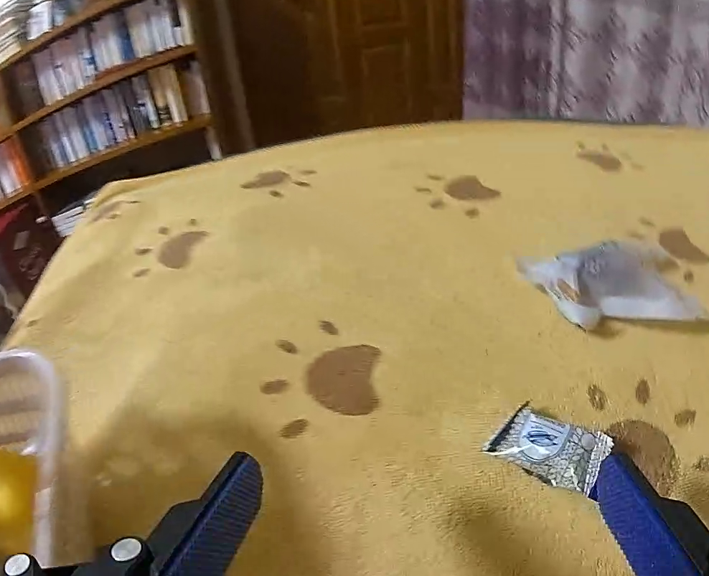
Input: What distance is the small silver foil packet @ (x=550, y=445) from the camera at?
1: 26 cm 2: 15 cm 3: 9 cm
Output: 2
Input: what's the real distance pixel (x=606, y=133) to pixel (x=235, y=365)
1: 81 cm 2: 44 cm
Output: 2
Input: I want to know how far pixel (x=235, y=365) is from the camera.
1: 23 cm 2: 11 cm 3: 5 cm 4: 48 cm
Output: 1
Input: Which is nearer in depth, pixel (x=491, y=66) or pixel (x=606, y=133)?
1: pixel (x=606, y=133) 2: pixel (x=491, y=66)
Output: 1
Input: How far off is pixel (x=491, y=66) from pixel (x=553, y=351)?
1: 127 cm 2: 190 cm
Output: 1
